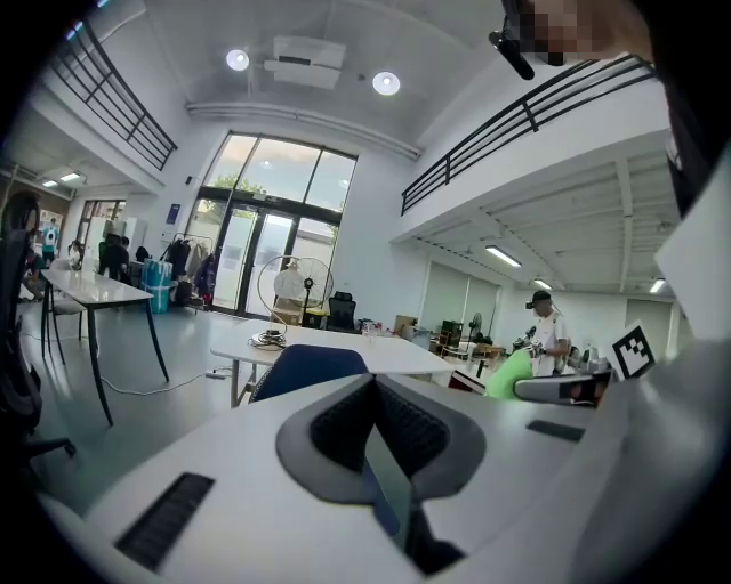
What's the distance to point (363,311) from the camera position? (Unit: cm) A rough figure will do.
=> 378 centimetres
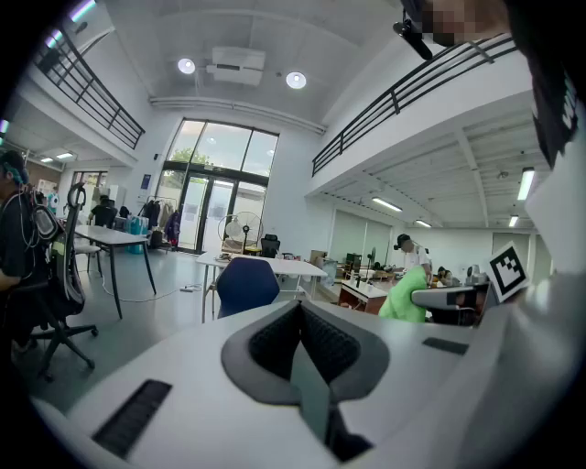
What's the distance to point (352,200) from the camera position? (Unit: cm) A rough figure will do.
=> 458 centimetres
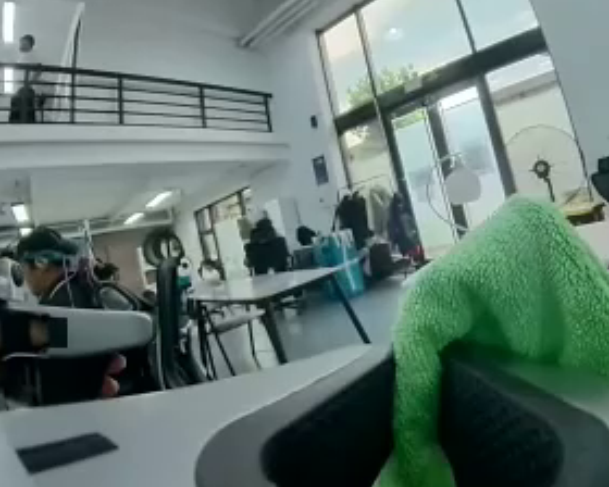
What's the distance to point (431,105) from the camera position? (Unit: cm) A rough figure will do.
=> 403 centimetres
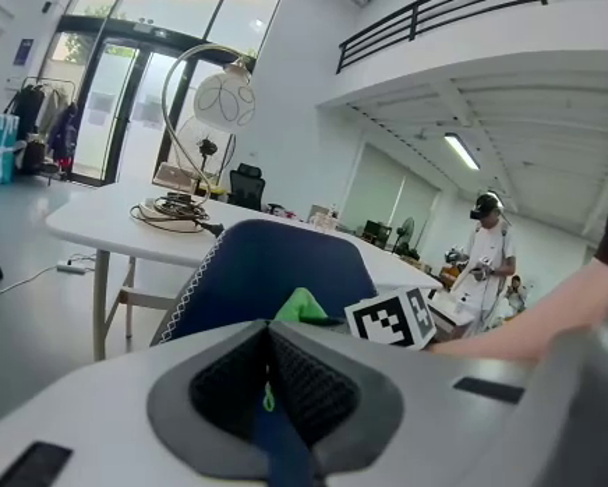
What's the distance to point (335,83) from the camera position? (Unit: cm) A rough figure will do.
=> 285 centimetres
